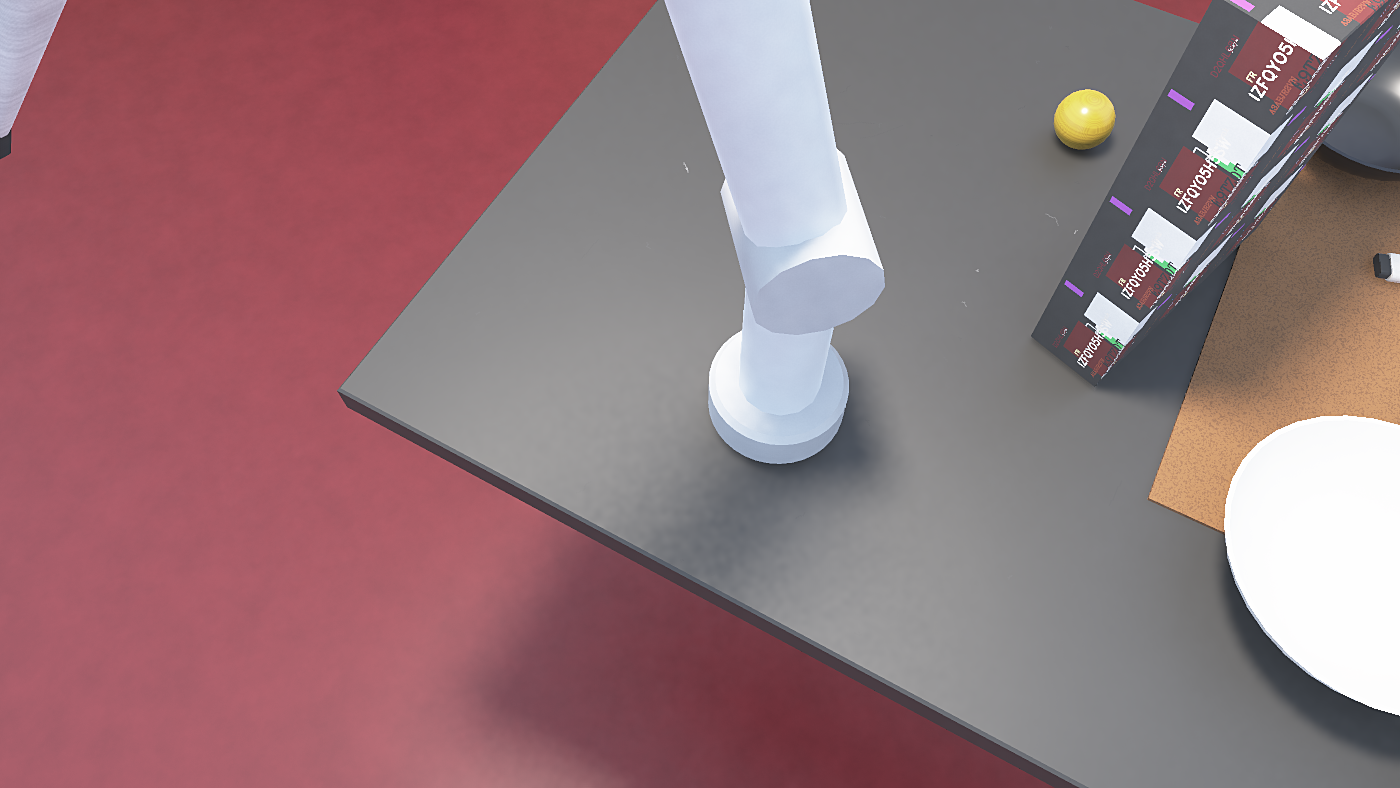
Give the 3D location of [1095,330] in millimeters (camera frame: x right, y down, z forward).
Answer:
(246, -40, 654)

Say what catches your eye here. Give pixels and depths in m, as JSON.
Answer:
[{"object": "plug", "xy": [1387, 266], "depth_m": 0.727}]

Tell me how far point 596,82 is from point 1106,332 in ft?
1.399

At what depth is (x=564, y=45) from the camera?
6.405 ft

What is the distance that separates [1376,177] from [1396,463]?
0.231 meters

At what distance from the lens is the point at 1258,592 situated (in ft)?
2.009

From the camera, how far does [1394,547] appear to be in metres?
0.632

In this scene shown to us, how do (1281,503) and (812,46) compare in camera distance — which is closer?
(812,46)

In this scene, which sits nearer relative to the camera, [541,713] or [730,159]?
[730,159]

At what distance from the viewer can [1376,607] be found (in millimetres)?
616

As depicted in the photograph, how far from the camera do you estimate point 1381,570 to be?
62.6 centimetres

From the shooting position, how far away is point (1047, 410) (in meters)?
0.684

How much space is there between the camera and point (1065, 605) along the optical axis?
2.040 ft

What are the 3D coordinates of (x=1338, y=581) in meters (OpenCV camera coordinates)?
(0.379, 0.111, 0.623)

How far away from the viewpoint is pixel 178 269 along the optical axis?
5.592 ft

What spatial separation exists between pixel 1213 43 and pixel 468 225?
142.5cm

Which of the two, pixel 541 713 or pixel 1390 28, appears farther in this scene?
pixel 541 713

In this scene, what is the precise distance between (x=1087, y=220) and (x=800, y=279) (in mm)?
360
